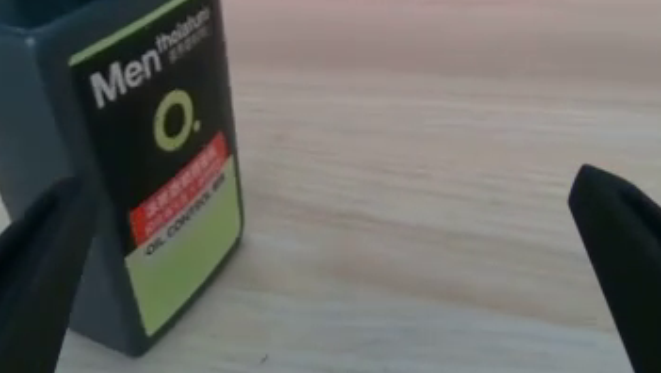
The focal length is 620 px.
the spot at 83,341 distance from lens ... 19.2 centimetres.
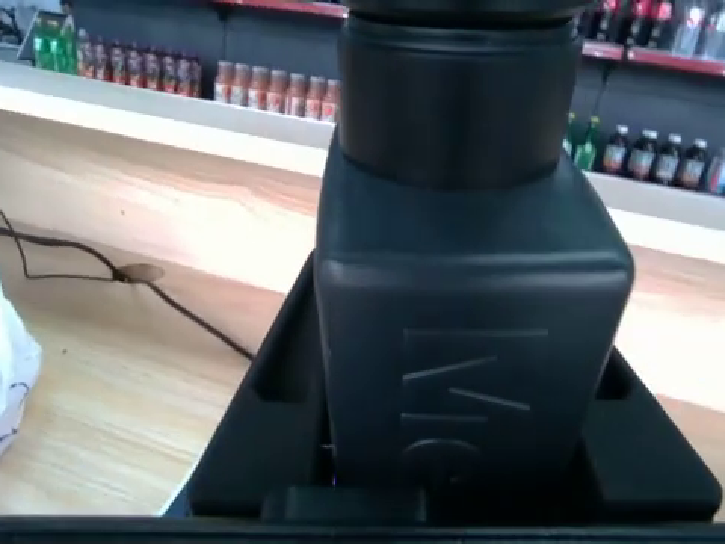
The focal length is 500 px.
the dark bottle at 615,151 distance from lens ... 163.0 centimetres.
